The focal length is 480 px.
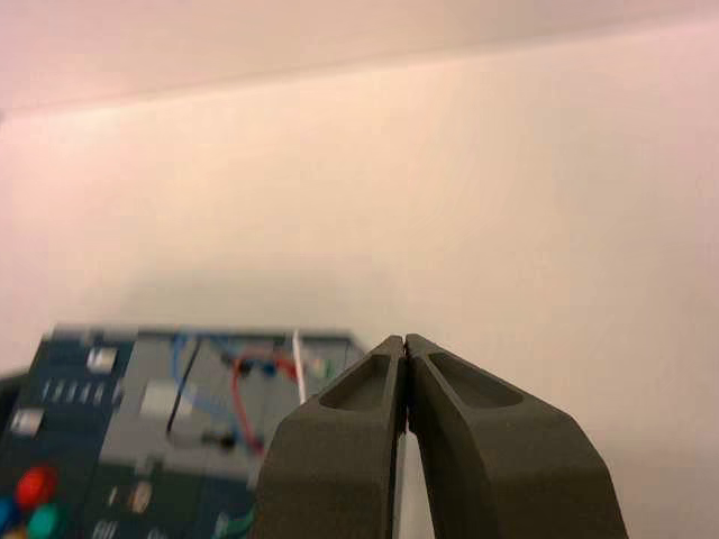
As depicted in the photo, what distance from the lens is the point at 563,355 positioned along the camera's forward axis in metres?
0.391

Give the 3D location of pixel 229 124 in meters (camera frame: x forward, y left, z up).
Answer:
(0.647, 0.173, 0.195)

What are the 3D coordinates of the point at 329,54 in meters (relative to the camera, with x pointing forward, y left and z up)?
(0.603, 0.037, 0.271)

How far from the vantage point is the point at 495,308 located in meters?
0.428

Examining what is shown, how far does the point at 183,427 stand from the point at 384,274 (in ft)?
0.737

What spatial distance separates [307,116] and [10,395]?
434mm

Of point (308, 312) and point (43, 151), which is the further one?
point (43, 151)

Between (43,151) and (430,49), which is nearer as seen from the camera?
(430,49)

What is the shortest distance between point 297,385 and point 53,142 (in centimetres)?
64.9

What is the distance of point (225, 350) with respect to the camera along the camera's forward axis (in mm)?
393

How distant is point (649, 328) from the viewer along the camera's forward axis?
0.380 metres

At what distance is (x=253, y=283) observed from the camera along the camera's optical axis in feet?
1.710

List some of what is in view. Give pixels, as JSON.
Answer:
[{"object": "red wire", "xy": [235, 392]}]

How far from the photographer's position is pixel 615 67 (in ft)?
1.640

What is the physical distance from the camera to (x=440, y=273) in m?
0.459

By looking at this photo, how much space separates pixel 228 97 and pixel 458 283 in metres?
0.437

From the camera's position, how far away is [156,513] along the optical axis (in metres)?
0.352

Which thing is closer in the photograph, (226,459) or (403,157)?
(226,459)
